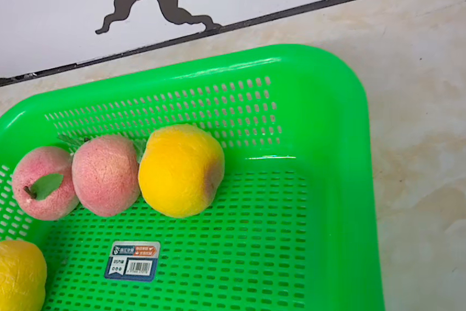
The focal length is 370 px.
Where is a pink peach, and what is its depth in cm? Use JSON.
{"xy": [105, 172], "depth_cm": 33.7}
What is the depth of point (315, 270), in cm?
28.1
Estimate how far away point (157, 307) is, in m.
0.318
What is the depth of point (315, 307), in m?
0.267
